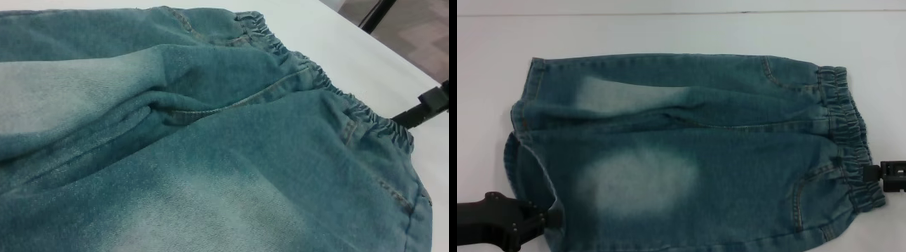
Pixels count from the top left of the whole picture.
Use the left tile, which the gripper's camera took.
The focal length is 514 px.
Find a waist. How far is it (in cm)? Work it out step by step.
Pixel: (314, 77)
Edge pixels: (236, 15), (410, 152)
Size in the image = √((410 − 236)² + (152 − 15)²) = 221 px
Physical size ≈ 22.0 cm
Depth = focal length × physical size / size in the image = 514 × 22.0 / 221 = 51.2 cm
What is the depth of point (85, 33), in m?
0.43
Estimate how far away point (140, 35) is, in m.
0.45
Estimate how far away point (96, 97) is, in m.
0.32
